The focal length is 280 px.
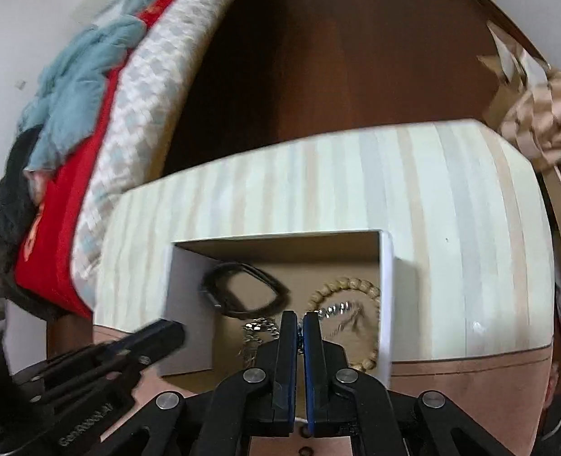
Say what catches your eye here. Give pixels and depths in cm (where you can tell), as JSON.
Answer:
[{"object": "bed", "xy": [88, 91], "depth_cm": 51.6}, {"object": "white cardboard box", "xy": [190, 304], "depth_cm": 24.0}, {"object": "wooden bead bracelet", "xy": [346, 295]}, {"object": "black band", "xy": [242, 290]}]

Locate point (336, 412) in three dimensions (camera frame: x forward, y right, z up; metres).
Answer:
(0.062, 0.014, -0.049)

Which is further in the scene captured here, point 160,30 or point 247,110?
point 247,110

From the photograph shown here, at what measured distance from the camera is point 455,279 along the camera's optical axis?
0.600 feet

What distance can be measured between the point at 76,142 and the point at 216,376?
0.627 metres

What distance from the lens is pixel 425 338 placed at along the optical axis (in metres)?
0.181

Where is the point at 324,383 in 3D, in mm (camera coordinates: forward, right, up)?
(72, 12, -45)

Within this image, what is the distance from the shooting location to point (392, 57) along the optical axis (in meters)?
0.813

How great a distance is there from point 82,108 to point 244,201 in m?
0.556

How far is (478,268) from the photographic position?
176 mm

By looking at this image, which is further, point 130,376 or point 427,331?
point 427,331

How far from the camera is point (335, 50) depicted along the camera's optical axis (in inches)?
36.90

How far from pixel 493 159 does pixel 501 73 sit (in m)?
0.518

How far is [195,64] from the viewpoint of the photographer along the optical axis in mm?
628

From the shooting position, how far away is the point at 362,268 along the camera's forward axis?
0.218m

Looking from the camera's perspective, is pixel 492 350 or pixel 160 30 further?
pixel 160 30

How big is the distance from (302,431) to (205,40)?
0.916 meters

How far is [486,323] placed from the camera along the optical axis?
160mm
